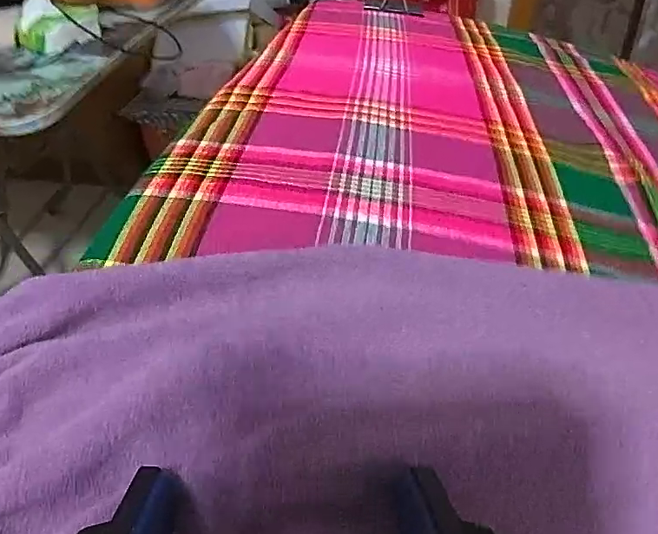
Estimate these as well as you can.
How much farther from the viewer is the spot at pixel x=210, y=196 than the spot at pixel x=189, y=379? -> 0.078 m
How much farther from the viewer is the spot at pixel x=251, y=249 than the purple fleece garment near x=382, y=371? -> 0.048 m
How much farther from the viewer is the cluttered folding table near x=17, y=111 than the spot at pixel x=593, y=296? -> 0.391 m
How much farther from the viewer is the spot at pixel x=649, y=20 than the spot at pixel x=619, y=271? -> 1.257 m
Using depth, how far is the cluttered folding table near x=17, y=111 from the purple fleece garment near x=382, y=371? -> 0.615 m
What's the spatial distance between the spot at pixel x=481, y=76 and the spot at pixel x=189, y=379? -> 0.278 m
